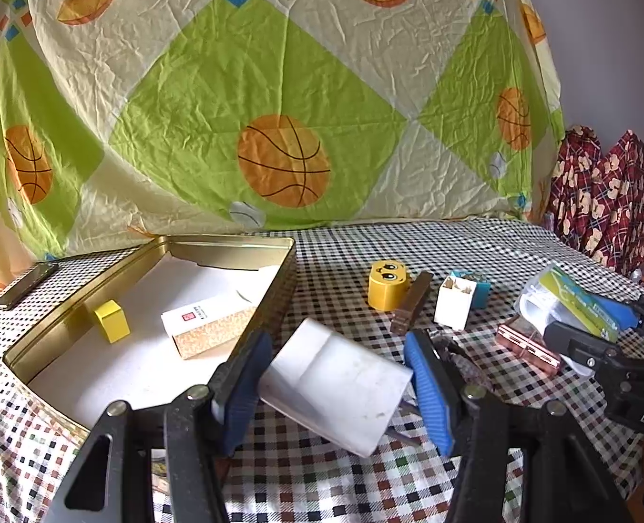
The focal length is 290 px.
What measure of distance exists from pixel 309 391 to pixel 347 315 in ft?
0.633

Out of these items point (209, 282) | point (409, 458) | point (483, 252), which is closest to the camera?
point (409, 458)

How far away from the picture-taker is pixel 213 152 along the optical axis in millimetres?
416

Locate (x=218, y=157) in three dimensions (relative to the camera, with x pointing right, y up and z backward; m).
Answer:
(-0.166, 0.164, -0.421)

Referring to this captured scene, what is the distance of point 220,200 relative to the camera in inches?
18.20

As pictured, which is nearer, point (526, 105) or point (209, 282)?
point (209, 282)

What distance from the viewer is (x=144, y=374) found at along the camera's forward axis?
185 mm

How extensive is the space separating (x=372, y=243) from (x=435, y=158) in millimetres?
232

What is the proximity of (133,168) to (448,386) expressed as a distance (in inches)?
20.41

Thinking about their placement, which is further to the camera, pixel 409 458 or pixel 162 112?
pixel 162 112

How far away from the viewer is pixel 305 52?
1.267 ft

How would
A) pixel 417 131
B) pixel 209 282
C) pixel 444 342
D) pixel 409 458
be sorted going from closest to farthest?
pixel 409 458 → pixel 444 342 → pixel 209 282 → pixel 417 131

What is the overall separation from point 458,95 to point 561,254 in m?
0.381

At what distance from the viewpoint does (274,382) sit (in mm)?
93

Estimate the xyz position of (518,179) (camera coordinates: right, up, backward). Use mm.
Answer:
(477, 201, -574)

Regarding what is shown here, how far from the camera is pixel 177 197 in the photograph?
1.459 ft

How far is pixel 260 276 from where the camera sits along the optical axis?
0.344 metres

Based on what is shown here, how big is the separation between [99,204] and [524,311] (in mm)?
594

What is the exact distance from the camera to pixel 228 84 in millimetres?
377

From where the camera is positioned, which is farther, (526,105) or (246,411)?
(526,105)

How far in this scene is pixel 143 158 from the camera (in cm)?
39.3

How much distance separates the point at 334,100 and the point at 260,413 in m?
0.453

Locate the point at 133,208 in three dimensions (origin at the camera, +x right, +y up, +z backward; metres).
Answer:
(-0.331, 0.092, -0.427)
